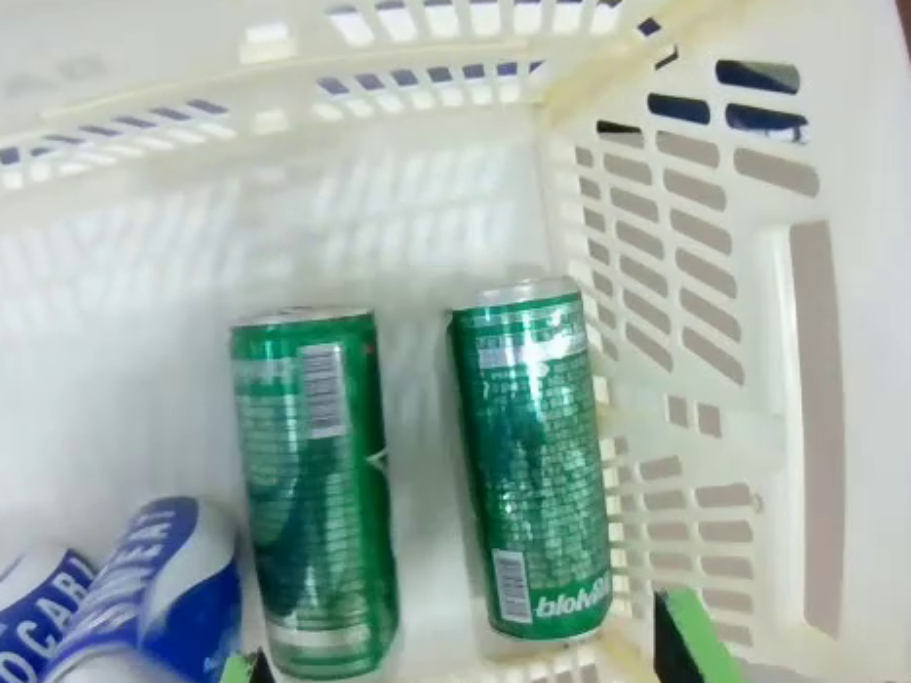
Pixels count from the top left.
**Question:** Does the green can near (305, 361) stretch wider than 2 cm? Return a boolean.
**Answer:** True

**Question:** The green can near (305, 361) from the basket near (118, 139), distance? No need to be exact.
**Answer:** Around 10 cm

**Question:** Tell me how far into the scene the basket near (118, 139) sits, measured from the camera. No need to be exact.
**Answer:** Around 21 cm

